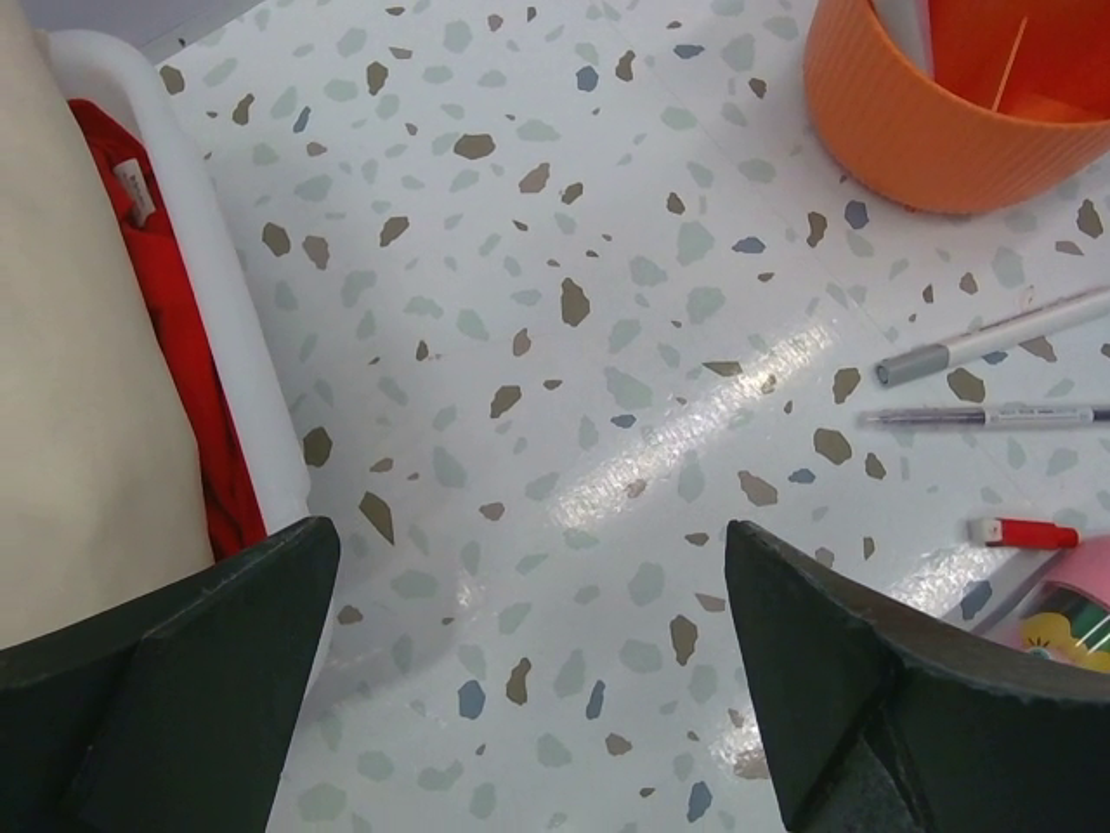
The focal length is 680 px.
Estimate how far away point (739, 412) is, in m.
0.32
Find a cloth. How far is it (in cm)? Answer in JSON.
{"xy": [233, 512], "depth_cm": 24.2}
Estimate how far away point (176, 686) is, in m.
0.09
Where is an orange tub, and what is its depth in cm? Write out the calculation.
Location: (933, 151)
Opposite edges: (805, 63), (1054, 185)
Apparent size = sqrt((1054 - 805)**2 + (185 - 63)**2) = 277 px
Actual size ~ 12.2 cm
Depth = focal length * actual size / apparent size = 680 * 12.2 / 277 = 29.9 cm
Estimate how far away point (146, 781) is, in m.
0.08
